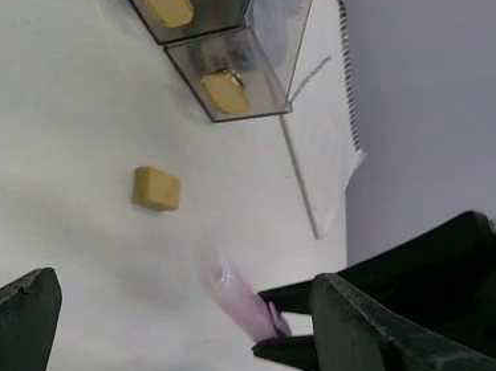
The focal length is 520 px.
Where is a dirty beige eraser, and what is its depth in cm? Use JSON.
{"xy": [155, 186], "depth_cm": 32.7}
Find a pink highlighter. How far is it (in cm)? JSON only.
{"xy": [256, 317], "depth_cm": 25.8}
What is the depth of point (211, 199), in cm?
40.5
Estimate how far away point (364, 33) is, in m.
0.75
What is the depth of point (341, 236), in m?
0.67
